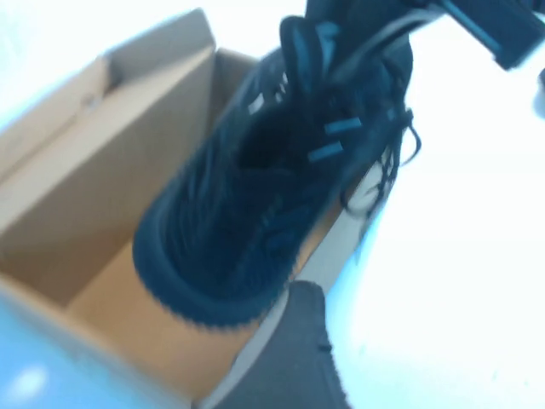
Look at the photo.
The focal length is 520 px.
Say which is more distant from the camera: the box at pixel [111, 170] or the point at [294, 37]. The farther one is the box at pixel [111, 170].
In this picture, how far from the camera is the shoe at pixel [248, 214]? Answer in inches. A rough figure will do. Close to 10 in.
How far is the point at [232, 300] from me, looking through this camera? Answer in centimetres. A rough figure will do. I'd say 26 cm.
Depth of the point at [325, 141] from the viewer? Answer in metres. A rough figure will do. About 0.27 m from the camera.
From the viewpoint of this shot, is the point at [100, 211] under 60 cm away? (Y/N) Y
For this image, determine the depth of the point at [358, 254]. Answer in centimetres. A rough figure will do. It's roughly 51 cm from the lens.
